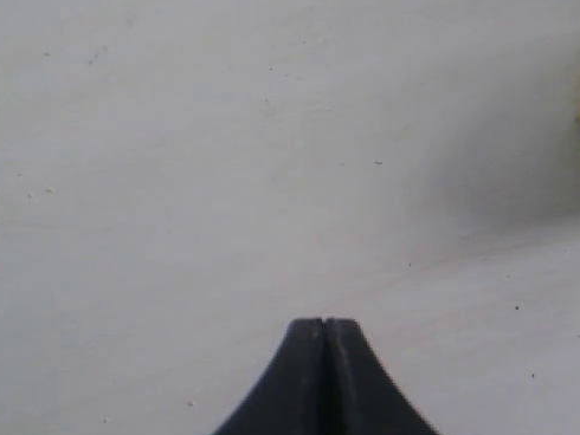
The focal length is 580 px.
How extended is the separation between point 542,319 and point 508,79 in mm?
115

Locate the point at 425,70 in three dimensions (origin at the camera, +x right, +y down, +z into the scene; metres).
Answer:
(0.066, -0.072, 0.282)

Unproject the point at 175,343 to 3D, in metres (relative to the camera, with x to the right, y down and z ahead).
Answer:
(-0.054, 0.060, 0.282)

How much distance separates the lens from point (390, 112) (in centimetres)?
28.1

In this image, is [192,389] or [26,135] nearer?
[192,389]

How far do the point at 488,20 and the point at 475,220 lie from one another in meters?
0.099

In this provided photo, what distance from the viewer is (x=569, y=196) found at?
26.8cm

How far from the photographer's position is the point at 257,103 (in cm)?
28.9

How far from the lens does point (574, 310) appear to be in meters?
0.263

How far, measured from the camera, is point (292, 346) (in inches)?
4.02

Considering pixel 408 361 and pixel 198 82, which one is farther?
pixel 198 82

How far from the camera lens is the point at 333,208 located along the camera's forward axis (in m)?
0.280

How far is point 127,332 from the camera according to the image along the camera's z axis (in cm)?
28.5

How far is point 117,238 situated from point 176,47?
99 mm

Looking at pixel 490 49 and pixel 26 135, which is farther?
pixel 26 135

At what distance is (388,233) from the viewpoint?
0.276 m

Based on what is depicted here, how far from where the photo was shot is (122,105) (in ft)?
0.973

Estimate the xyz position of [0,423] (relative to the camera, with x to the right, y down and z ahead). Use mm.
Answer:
(-136, 97, 287)

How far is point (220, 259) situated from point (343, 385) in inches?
7.81

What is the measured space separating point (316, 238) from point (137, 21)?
0.468 feet

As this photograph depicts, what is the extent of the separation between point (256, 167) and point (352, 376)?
7.97 inches
